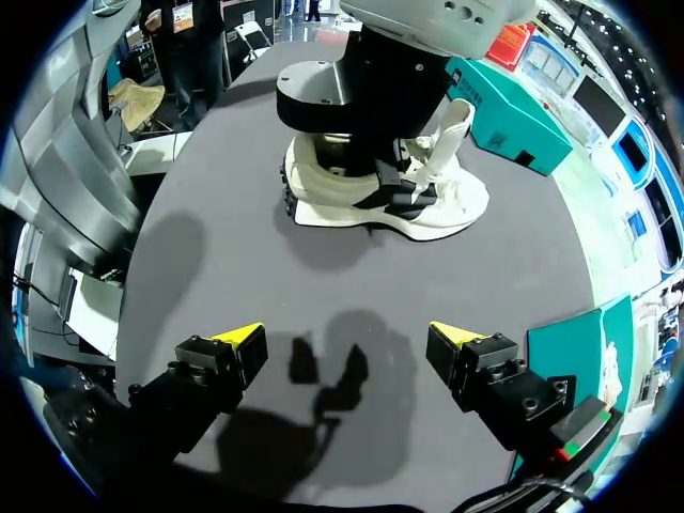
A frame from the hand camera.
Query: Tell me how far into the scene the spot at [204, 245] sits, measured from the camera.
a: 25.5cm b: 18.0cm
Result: a
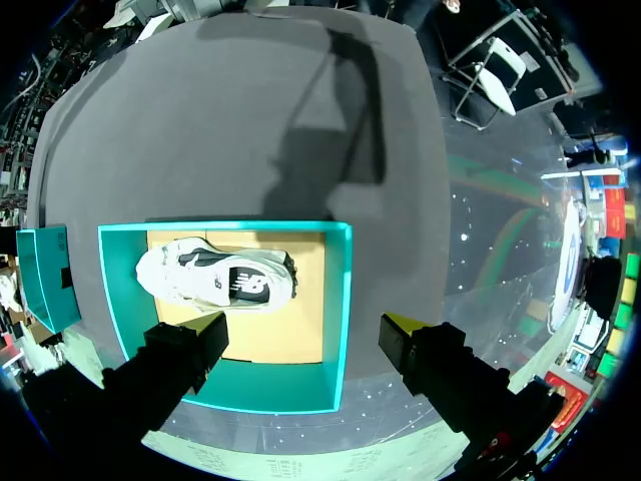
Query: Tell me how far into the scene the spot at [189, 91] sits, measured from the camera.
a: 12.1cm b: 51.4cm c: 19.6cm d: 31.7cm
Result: d
